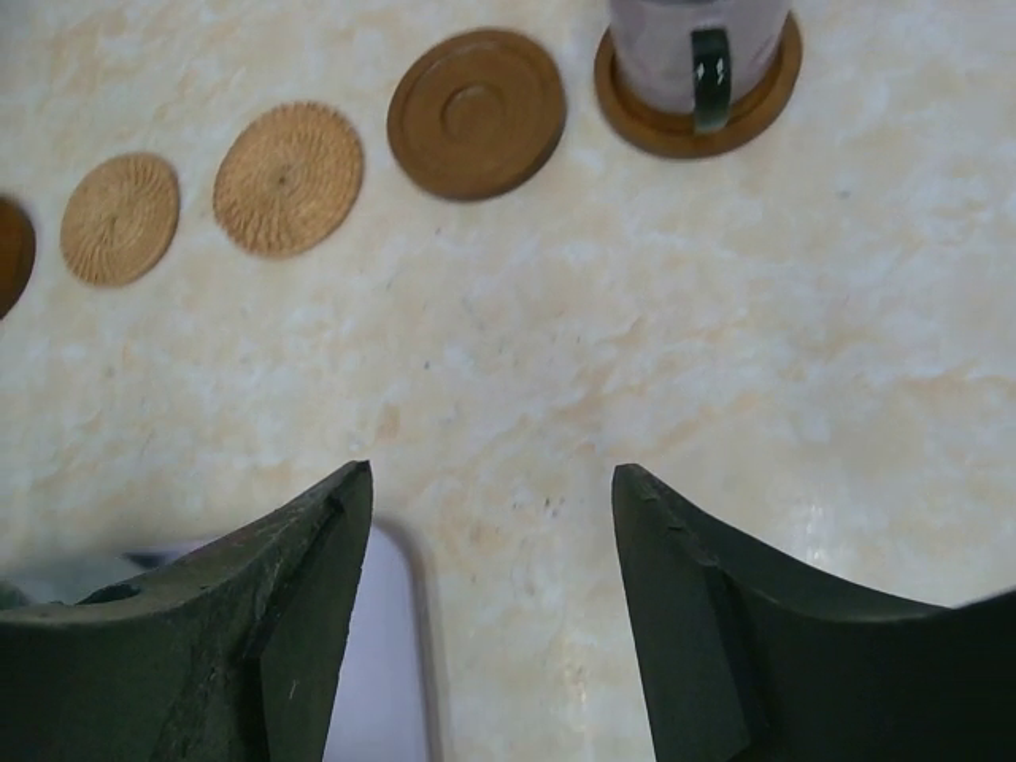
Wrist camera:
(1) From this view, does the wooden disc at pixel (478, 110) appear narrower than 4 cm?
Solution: nope
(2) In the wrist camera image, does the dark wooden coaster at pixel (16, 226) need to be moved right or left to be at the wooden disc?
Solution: right
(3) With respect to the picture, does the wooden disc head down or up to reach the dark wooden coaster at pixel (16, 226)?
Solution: down
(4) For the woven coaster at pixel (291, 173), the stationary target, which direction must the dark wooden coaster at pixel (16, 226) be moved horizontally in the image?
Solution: right
